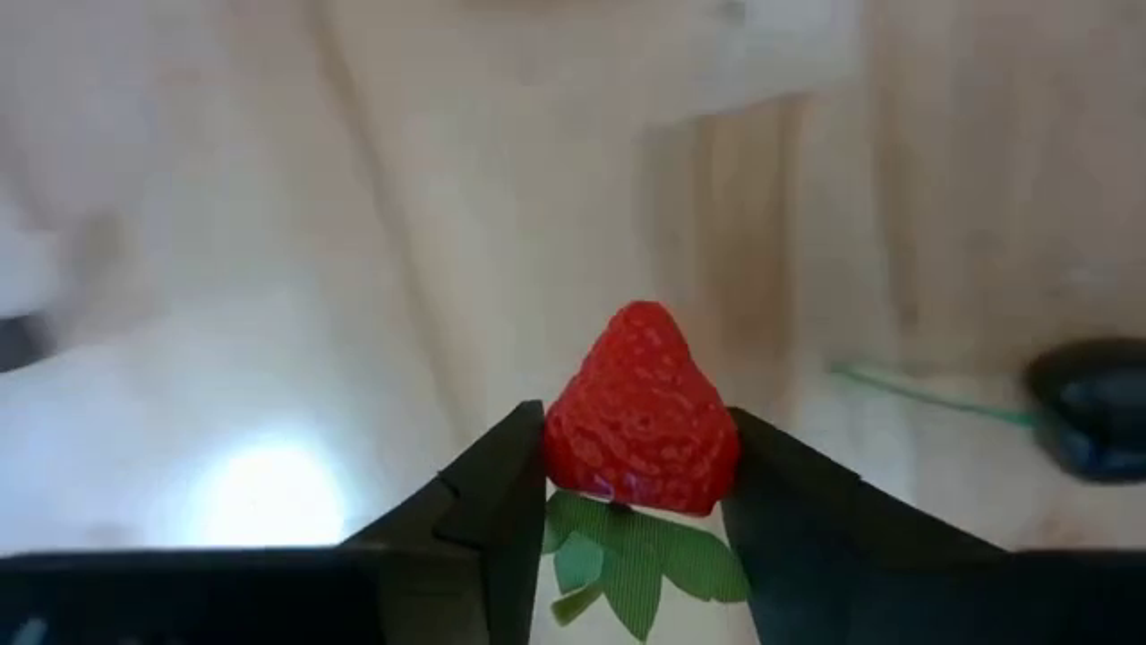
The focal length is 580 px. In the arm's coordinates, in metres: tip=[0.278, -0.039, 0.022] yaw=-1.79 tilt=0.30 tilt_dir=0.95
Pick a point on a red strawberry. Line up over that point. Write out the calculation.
Red strawberry: at (640, 430)
Spot straight below the gripper: (631, 429)
Error right in the image ≈ 0.005 m
Error up in the image ≈ 0.008 m
Image right, in the arm's axes = (cos(yaw), sin(yaw)) = (cos(-1.79), sin(-1.79)) = (-0.217, -0.976)
Image up, in the arm's axes = (-sin(yaw), cos(yaw)) = (0.976, -0.217)
Move = error right × image right + error up × image up = 0.005 × (-0.217, -0.976) + 0.008 × (0.976, -0.217) = (0.007, -0.007) m
New position = tip + move = (0.278, -0.039) + (0.007, -0.007) = (0.285, -0.046) m
Length of the move = √(0.007² + (-0.007)²) = 0.010 m
Already lined up (within 0.02 m)? 0.010 < 0.02, so yes
